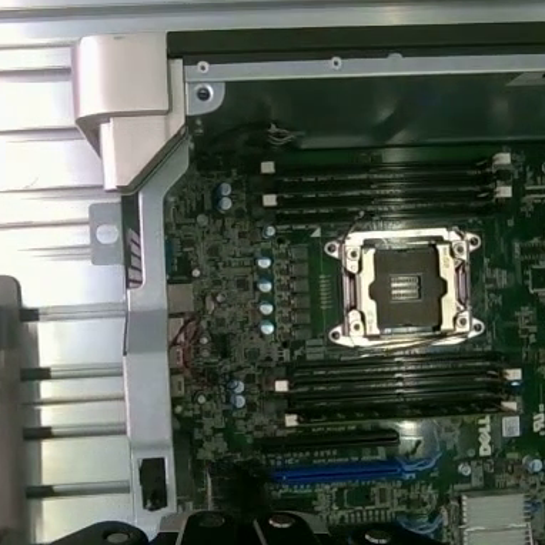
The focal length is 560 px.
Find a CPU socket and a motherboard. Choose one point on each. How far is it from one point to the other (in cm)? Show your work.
CPU socket: at (405, 288), depth: about 35.9 cm
Motherboard: at (393, 321), depth: about 35.9 cm
Difference across the image: about 2.3 cm
Depth difference = 35.9 - 35.9 = 0.0 cm
Distance = sqrt(difference across the image^2 + depth difference^2) = sqrt(2.3^2 + 0.0^2) = 2.3 cm
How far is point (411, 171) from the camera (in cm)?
35.8
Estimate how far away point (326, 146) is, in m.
0.353
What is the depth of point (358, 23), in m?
0.373
